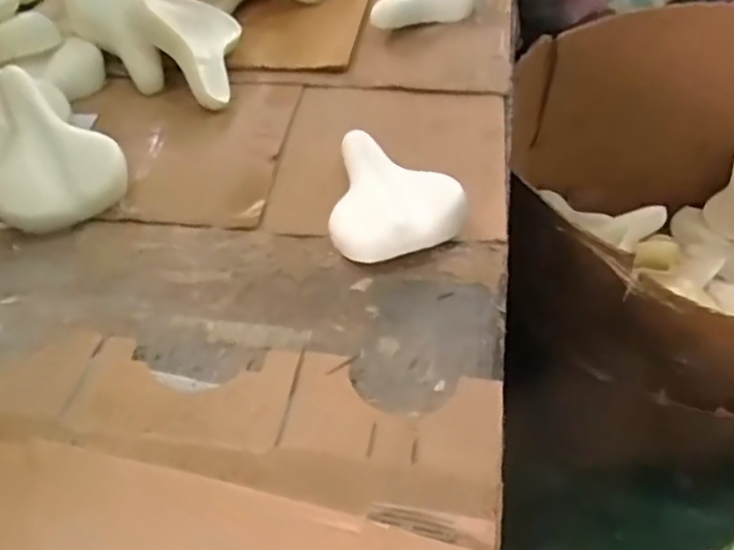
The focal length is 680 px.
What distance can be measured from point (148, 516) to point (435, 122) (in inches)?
28.01

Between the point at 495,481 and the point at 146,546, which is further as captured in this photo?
the point at 495,481

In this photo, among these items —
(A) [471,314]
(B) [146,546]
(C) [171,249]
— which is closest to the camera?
(B) [146,546]

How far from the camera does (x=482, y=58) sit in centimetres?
129.1

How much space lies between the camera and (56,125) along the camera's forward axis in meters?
1.032

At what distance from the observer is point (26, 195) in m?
0.995

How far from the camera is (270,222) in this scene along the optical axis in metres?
1.011

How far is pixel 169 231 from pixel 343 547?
21.78 inches

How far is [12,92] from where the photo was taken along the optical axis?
3.442 feet

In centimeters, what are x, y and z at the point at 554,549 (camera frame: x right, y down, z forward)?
(41.6, 60.9, 149.2)

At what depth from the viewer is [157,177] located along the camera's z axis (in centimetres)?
109.8

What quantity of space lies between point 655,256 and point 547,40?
0.595m

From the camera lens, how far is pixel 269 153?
1093 millimetres

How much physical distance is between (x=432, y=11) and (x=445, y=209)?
0.676m

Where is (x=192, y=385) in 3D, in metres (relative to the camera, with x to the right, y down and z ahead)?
(-0.201, 0.128, 0.791)

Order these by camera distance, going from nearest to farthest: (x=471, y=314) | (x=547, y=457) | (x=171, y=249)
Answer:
1. (x=471, y=314)
2. (x=171, y=249)
3. (x=547, y=457)

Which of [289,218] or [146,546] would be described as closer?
[146,546]

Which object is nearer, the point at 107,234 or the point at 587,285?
the point at 107,234

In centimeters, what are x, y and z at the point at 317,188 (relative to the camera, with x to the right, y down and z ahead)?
(-7.5, -13.2, 103.5)

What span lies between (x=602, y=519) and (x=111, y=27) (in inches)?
56.15

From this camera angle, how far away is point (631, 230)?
1529 mm

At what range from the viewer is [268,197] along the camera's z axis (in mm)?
1031

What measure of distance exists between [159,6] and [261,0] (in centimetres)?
23.8
